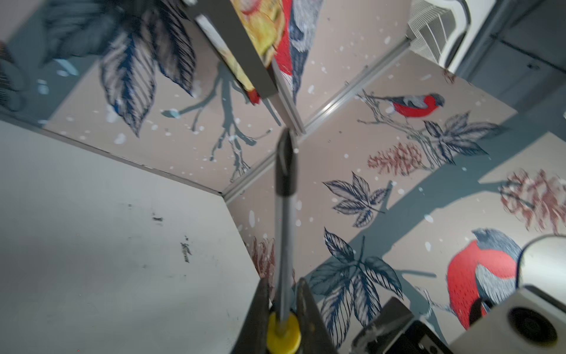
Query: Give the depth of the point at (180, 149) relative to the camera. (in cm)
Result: 59.2 centimetres
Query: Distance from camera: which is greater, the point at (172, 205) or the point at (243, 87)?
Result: The point at (172, 205)
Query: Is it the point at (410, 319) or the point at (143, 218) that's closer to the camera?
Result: The point at (410, 319)
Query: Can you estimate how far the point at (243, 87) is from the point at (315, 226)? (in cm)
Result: 51.5 centimetres
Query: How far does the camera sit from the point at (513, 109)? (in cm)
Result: 59.9 centimetres
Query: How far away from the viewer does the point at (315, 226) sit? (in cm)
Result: 71.8 centimetres
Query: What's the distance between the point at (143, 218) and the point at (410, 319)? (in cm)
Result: 46.8 centimetres
